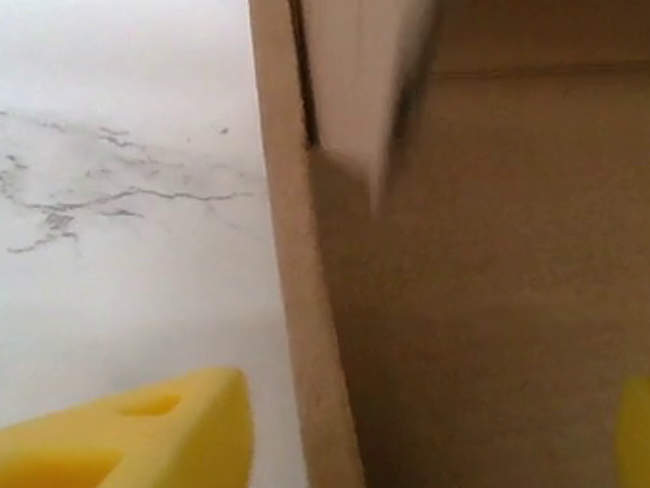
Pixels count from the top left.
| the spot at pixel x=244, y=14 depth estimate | 0.224 m |
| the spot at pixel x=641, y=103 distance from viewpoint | 0.190 m |
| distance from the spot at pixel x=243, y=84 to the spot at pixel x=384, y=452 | 0.108 m |
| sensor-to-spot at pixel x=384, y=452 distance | 0.151 m |
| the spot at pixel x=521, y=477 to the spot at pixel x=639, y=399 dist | 0.070 m |
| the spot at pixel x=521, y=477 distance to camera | 0.148 m |
